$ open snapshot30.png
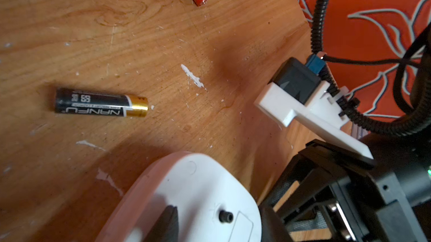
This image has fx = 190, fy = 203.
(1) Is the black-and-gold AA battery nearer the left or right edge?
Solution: Left.
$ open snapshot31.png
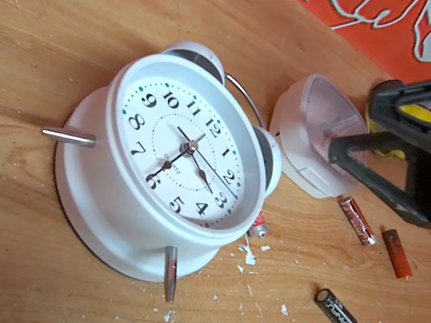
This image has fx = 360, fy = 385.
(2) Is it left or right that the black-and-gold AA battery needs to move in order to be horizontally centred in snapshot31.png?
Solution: Left.
